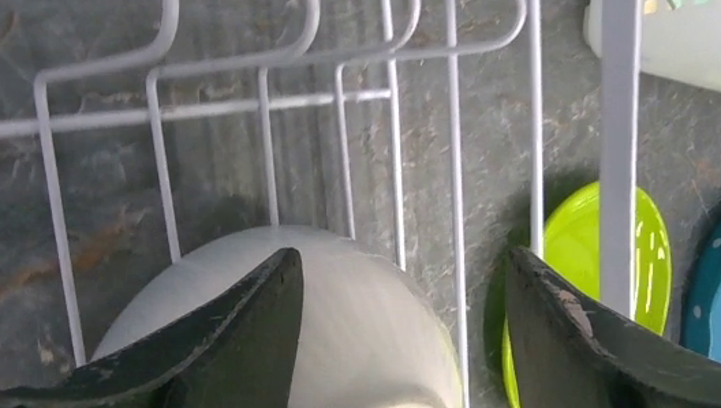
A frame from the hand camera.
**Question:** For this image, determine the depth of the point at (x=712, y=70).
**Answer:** It's about 22.8 cm away.

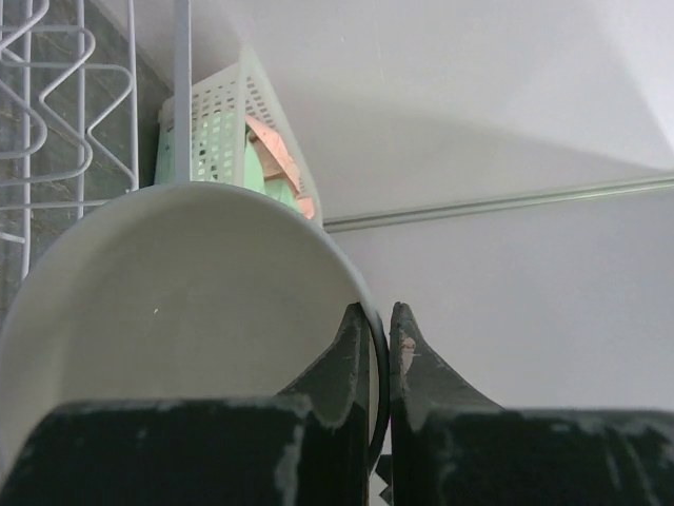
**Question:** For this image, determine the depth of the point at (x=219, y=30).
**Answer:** It's about 48.8 cm away.

